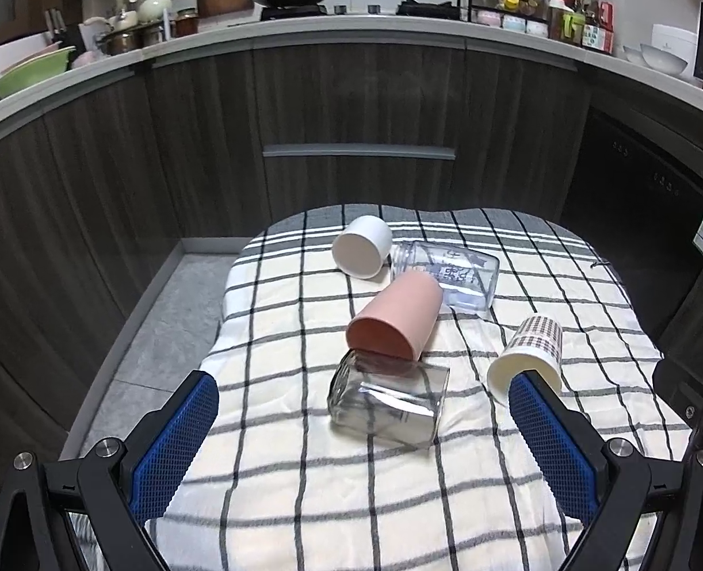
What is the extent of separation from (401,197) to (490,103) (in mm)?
415

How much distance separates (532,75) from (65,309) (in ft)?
4.612

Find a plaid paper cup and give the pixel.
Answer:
(529, 355)

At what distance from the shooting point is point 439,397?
10.72 inches

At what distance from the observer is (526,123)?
0.890m

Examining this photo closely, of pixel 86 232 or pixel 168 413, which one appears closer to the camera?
pixel 168 413

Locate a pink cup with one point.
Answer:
(397,315)

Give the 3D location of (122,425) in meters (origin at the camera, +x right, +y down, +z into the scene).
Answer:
(-0.636, 0.391, 0.772)

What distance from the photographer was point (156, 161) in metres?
1.020

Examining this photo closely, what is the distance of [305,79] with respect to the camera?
2.853ft

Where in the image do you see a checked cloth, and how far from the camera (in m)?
[310, 487], 0.262 m

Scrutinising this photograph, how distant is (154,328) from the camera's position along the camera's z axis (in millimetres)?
1047

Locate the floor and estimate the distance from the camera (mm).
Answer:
(167, 332), 1040 mm

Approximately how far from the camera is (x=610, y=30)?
0.643 metres

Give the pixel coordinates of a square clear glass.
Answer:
[388, 403]

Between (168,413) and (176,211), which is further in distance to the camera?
(176,211)

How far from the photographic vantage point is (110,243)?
844mm

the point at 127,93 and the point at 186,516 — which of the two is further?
the point at 127,93

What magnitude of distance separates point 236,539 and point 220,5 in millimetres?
1733

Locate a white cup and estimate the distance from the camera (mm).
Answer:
(362, 246), 436 mm

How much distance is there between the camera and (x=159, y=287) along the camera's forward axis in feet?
3.709

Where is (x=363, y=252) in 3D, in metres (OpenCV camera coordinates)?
(0.015, -0.041, 0.441)

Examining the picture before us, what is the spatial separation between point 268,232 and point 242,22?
1255 millimetres
